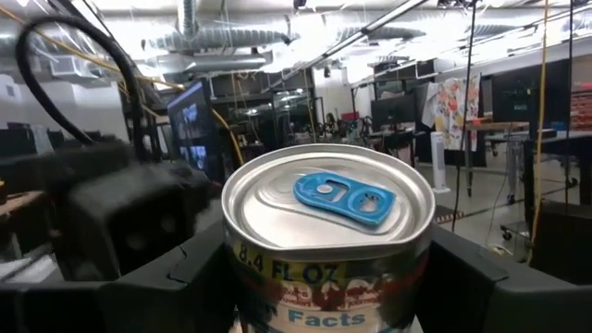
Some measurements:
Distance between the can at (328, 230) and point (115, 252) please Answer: Best guess: 0.13 m.
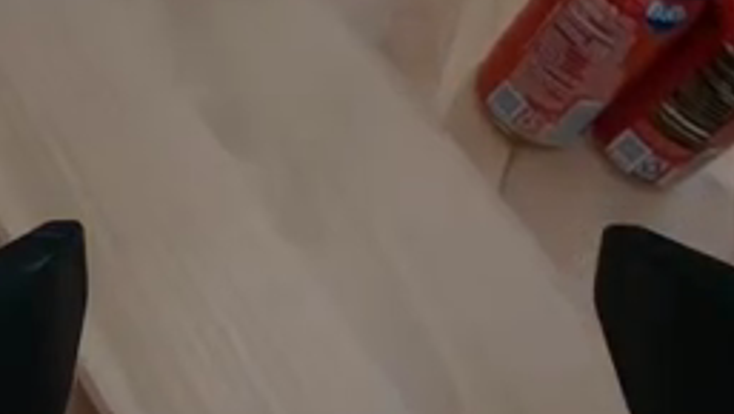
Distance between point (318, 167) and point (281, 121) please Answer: Best guess: 0.03 m.
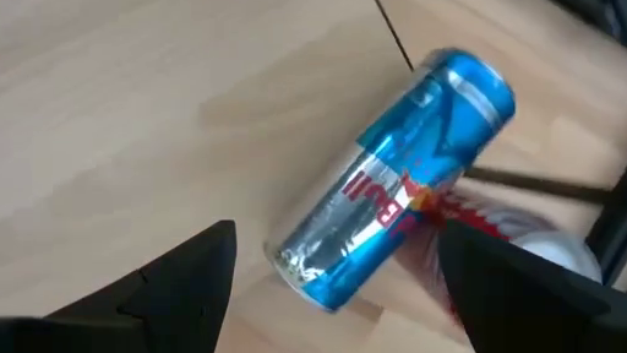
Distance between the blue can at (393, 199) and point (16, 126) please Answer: Best guess: 0.20 m.
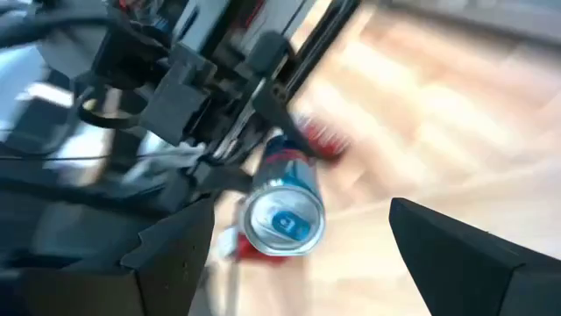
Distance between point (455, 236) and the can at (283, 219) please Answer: Best guess: 0.11 m.
